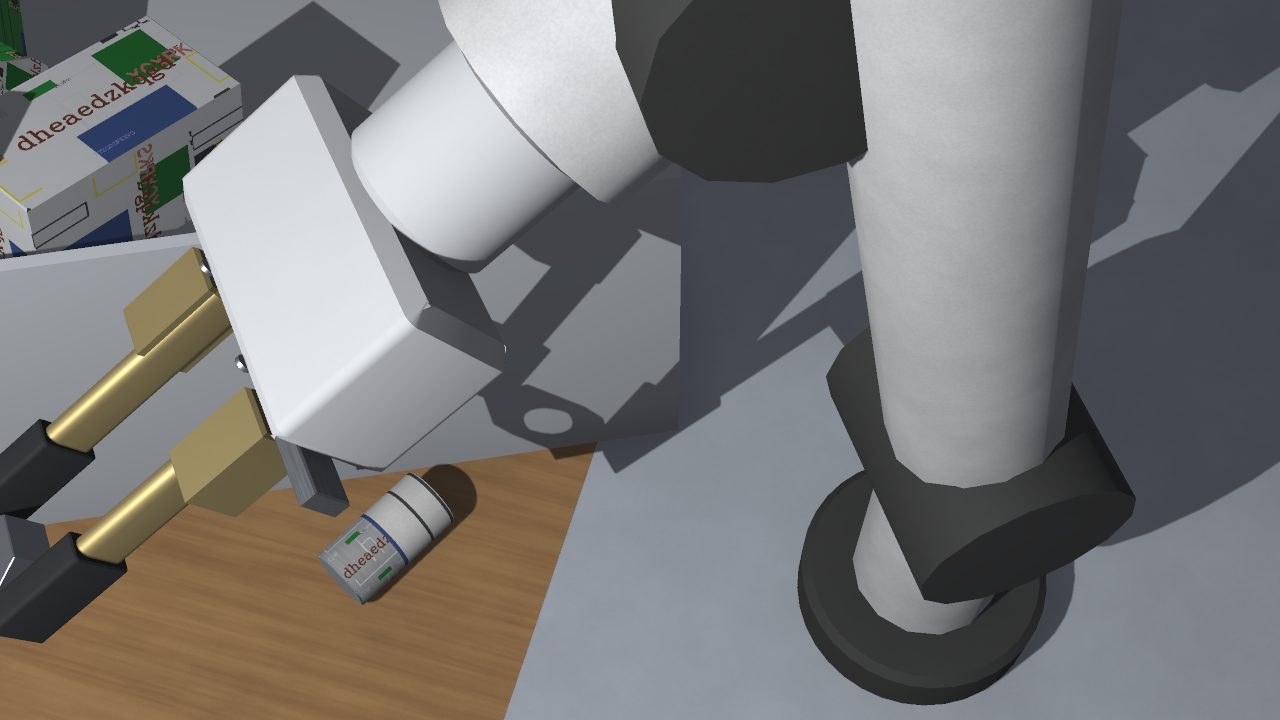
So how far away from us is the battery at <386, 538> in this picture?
I'd say 70.7 cm.

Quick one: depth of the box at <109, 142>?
Maybe 67.6 cm.

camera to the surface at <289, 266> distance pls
It's about 36.1 cm away.

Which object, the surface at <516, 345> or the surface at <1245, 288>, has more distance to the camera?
It's the surface at <1245, 288>.

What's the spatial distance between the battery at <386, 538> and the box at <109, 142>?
About 22.5 cm, straight-line.

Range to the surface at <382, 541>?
Its depth is about 70.6 cm.

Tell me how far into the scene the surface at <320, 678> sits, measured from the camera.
Maybe 70.5 cm.

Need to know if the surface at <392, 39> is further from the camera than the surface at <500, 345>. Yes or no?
yes

